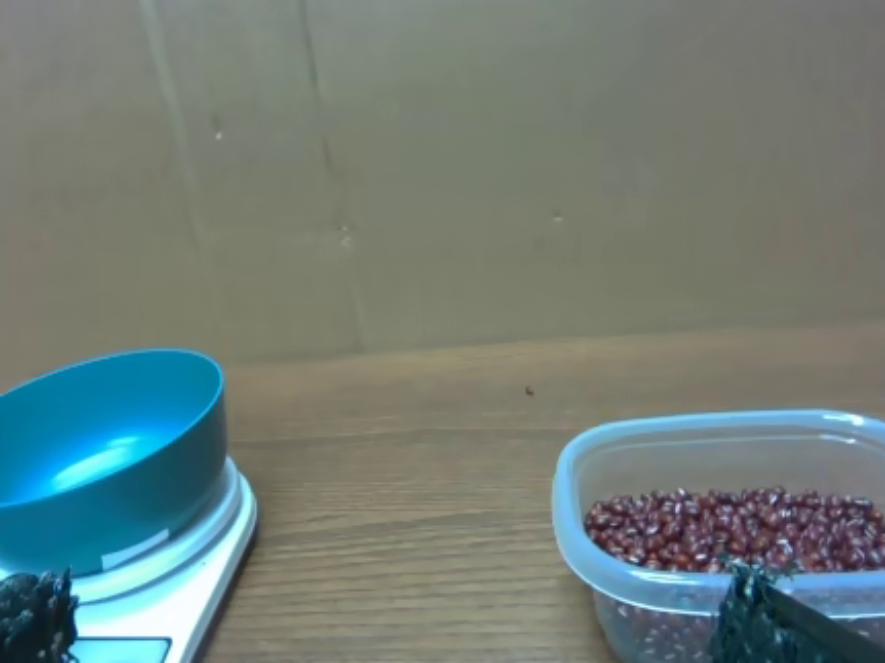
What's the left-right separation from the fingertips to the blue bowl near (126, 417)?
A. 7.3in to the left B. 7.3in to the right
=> A
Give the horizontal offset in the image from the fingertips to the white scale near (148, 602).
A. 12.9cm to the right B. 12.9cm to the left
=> B
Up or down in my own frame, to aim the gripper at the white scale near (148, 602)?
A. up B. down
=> B
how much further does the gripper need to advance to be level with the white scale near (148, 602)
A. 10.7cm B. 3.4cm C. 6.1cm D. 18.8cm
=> D
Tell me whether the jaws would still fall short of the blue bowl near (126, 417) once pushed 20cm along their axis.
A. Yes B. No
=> A
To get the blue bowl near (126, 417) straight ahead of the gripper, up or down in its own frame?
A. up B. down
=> B
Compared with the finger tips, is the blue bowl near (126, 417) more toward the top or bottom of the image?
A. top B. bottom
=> A
